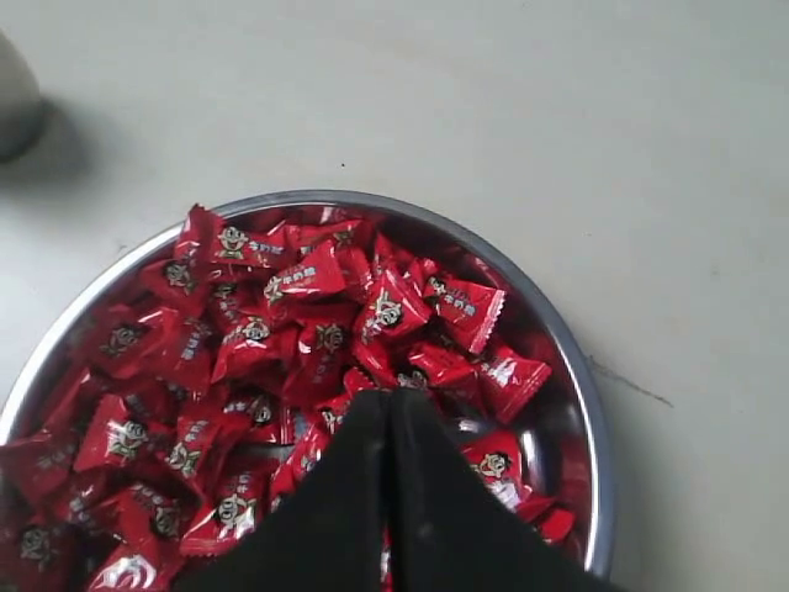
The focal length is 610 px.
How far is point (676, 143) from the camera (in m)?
0.332
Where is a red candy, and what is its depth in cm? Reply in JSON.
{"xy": [511, 379], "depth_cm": 25.3}
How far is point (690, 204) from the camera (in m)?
0.314
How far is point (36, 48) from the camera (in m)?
0.389
